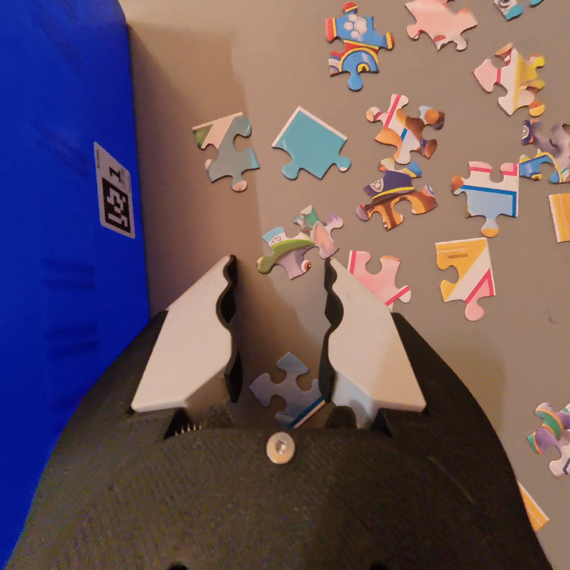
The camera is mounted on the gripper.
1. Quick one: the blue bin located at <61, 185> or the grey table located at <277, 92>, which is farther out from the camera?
grey table
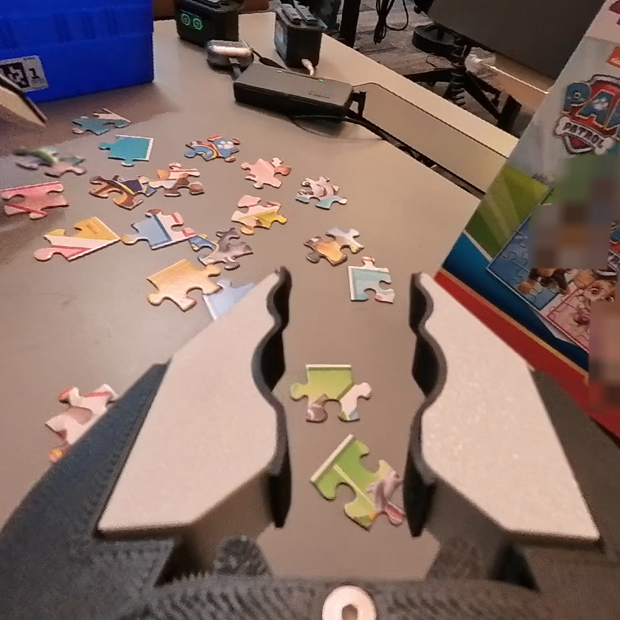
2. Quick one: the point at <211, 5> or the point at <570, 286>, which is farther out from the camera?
point at <211, 5>
